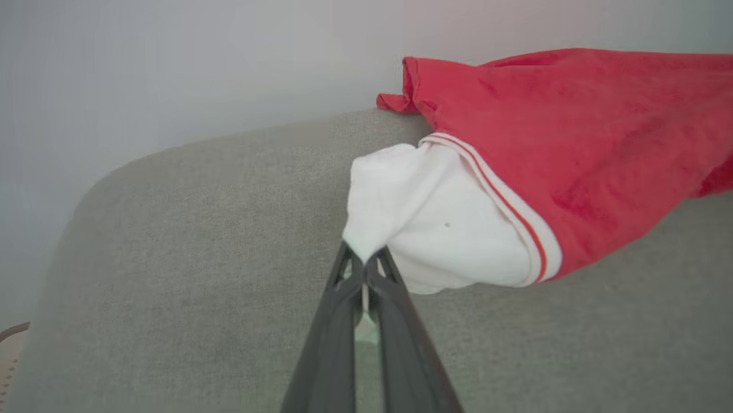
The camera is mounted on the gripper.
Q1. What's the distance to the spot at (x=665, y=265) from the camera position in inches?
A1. Roughly 7.0 inches

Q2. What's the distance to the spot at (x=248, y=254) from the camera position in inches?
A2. Roughly 8.5 inches

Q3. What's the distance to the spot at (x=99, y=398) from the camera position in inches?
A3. Roughly 6.8 inches

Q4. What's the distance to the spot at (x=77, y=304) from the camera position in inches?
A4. Roughly 8.3 inches

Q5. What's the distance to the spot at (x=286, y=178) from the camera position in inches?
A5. Roughly 9.9 inches

